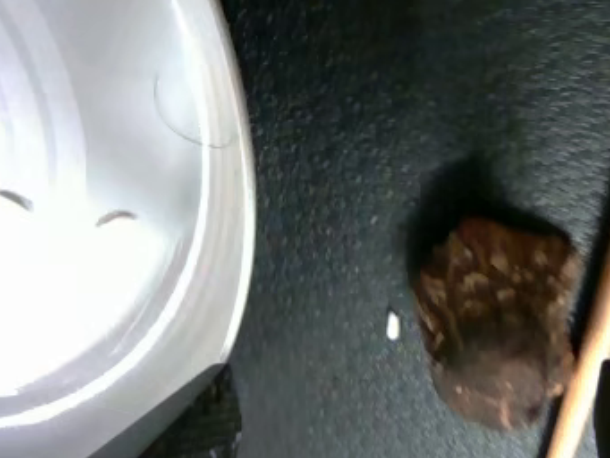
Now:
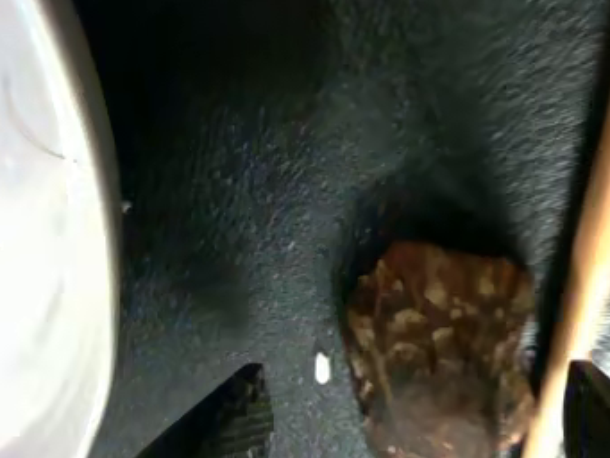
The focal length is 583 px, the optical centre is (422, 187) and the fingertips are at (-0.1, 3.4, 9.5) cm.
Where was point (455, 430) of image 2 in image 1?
[515, 372]
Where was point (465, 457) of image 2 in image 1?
[522, 396]
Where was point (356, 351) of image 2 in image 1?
[428, 309]
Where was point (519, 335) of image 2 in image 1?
[566, 300]
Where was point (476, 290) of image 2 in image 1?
[532, 260]
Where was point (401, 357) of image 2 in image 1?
[470, 312]
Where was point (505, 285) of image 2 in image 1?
[555, 256]
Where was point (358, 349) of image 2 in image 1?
[430, 307]
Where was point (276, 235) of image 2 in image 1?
[362, 210]
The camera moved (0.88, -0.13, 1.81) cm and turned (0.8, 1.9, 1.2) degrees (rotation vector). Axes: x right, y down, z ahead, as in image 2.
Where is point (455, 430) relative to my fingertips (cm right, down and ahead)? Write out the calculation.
Match in image 1: (515, 372)
Lens distortion: small
Corrected for the turn = (515, 372) rotated by (-0.8, -1.9, -1.2) degrees = (500, 378)
Parallax in y = 378 − 430 = -52 px
Pixels from centre = 378 − 187 = 191 px
Depth = (focal length × move down − pixels from centre × move ahead) ÷ parallax = (583 × (-0.13) − 191 × 1.81) ÷ (-52) = (-75.79 − 345.71) ÷ (-52) = -421.5 ÷ (-52) = 8.1 cm
Right of the camera = (x − centre x) × depth ÷ focal length = (455 − 422) × 8.1 ÷ 583 = 0.5 cm
Down from the camera = (y − centre y) × depth ÷ focal length = (430 − 187) × 8.1 ÷ 583 = 3.4 cm
Offset = (right, down, depth) − fingertips = (0.5, 3.4, 8.1) − (-0.1, 3.4, 9.5) = (0.6, 0.0, -1.4) cm
Is that point where the fingertips would close? yes
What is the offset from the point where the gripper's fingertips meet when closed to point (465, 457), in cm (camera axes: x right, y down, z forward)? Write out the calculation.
Match in image 1: (522, 396)
Lens distortion: small
Corrected for the turn = (522, 396) rotated by (-0.8, -1.9, -1.2) degrees = (507, 402)
Parallax in y = 402 − 457 = -55 px
Pixels from centre = 402 − 187 = 215 px
Depth = (focal length × move down − pixels from centre × move ahead) ÷ parallax = (583 × (-0.13) − 215 × 1.81) ÷ (-55) = (-75.79 − 389.15) ÷ (-55) = -464.94 ÷ (-55) = 8.5 cm
Right of the camera = (x − centre x) × depth ÷ focal length = (465 − 422) × 8.5 ÷ 583 = 0.6 cm
Down from the camera = (y − centre y) × depth ÷ focal length = (457 − 187) × 8.5 ÷ 583 = 3.9 cm
Offset = (right, down, depth) − fingertips = (0.6, 3.9, 8.5) − (-0.1, 3.4, 9.5) = (0.7, 0.5, -1.0) cm
Is that point where the fingertips would close? yes
